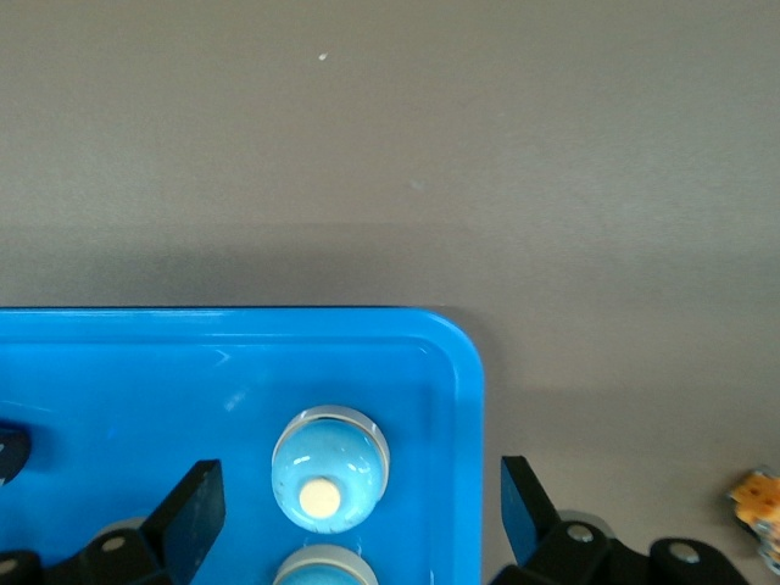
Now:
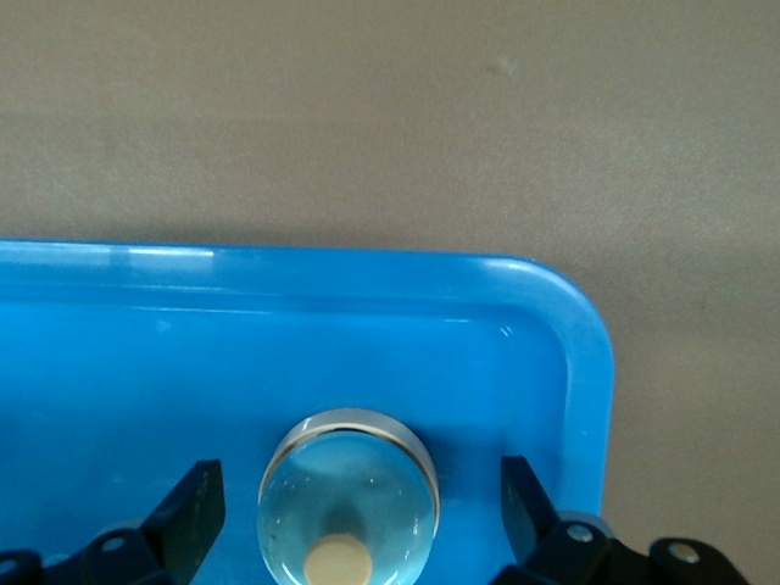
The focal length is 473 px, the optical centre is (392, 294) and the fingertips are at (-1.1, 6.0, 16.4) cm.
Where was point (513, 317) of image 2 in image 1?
[422, 343]
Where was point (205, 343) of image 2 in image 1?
[229, 365]
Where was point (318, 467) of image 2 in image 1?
[308, 442]
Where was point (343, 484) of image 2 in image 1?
[323, 452]
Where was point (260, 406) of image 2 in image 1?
[271, 404]
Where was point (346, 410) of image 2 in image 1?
[326, 406]
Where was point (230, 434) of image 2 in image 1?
[252, 423]
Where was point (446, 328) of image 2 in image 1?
[384, 351]
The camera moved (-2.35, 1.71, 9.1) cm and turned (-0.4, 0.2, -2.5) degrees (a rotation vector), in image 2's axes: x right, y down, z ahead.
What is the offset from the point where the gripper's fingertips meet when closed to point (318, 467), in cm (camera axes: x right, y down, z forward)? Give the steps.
In image 1: (308, 442)
Lens distortion: small
With the camera's turn undone = (308, 442) rotated by (0.4, -0.2, 2.5) degrees = (300, 435)
Shift in y = 435 - 467 = -32 px
Pixels from centre = 435 - 294 = 141 px
Depth = (focal length · move down - pixels from centre · move ahead) / shift = (473 · 1.71 - 141 · 9.1) / (-32) = (808.83 - 1283.1) / (-32) = -474.27 / (-32) = 14.8 cm
Right of the camera = (x - centre x) · depth / focal length = (318 - 392) · 14.8 / 473 = -2.3 cm
Down from the camera = (y - centre y) · depth / focal length = (467 - 294) · 14.8 / 473 = 5.4 cm
Offset = (right, down, depth) - fingertips = (-2.3, 5.4, 14.8) - (-1.1, 6.0, 16.4) = (-1.2, -0.6, -1.6) cm
Between the fingers? yes
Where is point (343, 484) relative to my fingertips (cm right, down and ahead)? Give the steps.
In image 1: (323, 452)
Lens distortion: small
With the camera's turn undone = (323, 452) rotated by (0.4, -0.2, 2.5) degrees = (315, 445)
Shift in y = 445 - 484 = -39 px
Pixels from centre = 445 - 294 = 151 px
Depth = (focal length · move down - pixels from centre · move ahead) / shift = (473 · 1.71 - 151 · 9.1) / (-39) = (808.83 - 1374.1) / (-39) = -565.27 / (-39) = 14.5 cm
Right of the camera = (x - centre x) · depth / focal length = (343 - 392) · 14.5 / 473 = -1.5 cm
Down from the camera = (y - centre y) · depth / focal length = (484 - 294) · 14.5 / 473 = 5.8 cm
Offset = (right, down, depth) - fingertips = (-1.5, 5.8, 14.5) - (-1.1, 6.0, 16.4) = (-0.4, -0.2, -1.9) cm
Between the fingers? yes
